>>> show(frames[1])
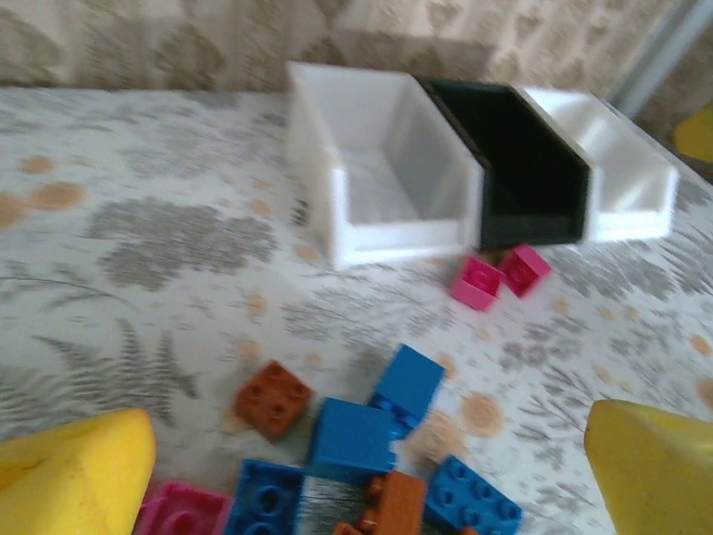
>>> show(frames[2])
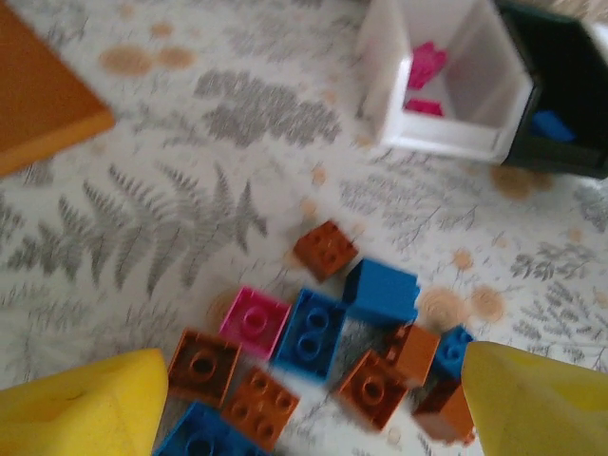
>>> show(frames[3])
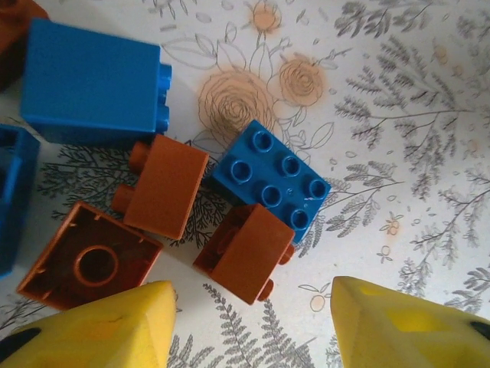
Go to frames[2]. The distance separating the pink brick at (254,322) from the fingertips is 12.6 centimeters.
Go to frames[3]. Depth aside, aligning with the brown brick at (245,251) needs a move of 0.3 centimeters to the left and 0.4 centimeters up.
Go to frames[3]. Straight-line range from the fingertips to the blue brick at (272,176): 5.0 centimeters.
